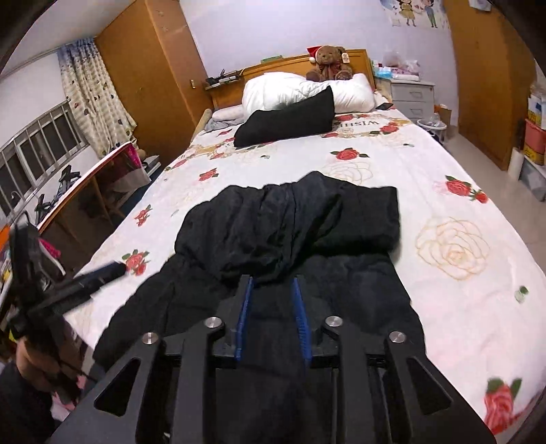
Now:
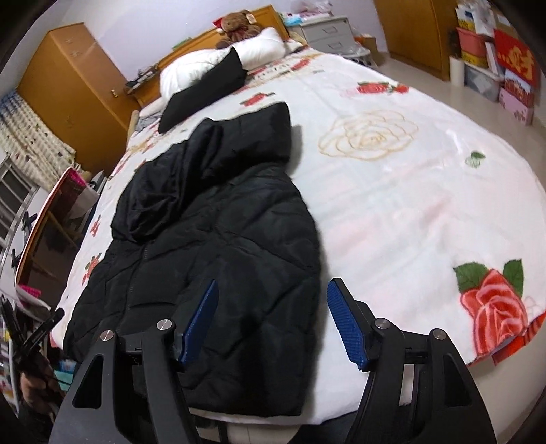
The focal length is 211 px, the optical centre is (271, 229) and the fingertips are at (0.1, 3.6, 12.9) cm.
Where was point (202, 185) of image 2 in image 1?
[310, 251]
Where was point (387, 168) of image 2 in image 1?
[466, 291]
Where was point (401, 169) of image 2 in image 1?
[474, 295]
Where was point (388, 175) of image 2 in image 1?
[466, 299]
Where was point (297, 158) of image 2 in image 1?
[397, 253]
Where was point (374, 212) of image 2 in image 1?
[454, 333]
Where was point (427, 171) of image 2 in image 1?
[490, 300]
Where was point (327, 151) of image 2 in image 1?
[423, 255]
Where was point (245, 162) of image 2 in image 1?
[363, 247]
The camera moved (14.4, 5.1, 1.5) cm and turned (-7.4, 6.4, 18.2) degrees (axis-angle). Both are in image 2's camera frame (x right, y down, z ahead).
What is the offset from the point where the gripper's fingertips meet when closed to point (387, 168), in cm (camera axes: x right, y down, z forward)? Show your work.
Match in image 1: (466, 291)
Lens distortion: too large to triangulate
Estimated depth: about 23.6 cm
Right of the camera: about 15.0 cm
Down from the camera: about -7.9 cm
Offset = (right, down, depth) - fingertips = (15.0, -7.9, 23.6) - (0.1, 3.6, 12.9) = (14.9, -11.5, 10.7) cm
If I closed now, would that point be between the fingertips? no
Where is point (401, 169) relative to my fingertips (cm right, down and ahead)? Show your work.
Match in image 1: (474, 295)
Lens distortion: too large to triangulate
Estimated depth: about 22.5 cm
Right of the camera: about 16.6 cm
Down from the camera: about -7.7 cm
Offset = (right, down, depth) - fingertips = (16.6, -7.7, 22.5) - (0.1, 3.6, 12.9) = (16.5, -11.3, 9.6) cm
If I closed now, would that point be between the fingertips? no
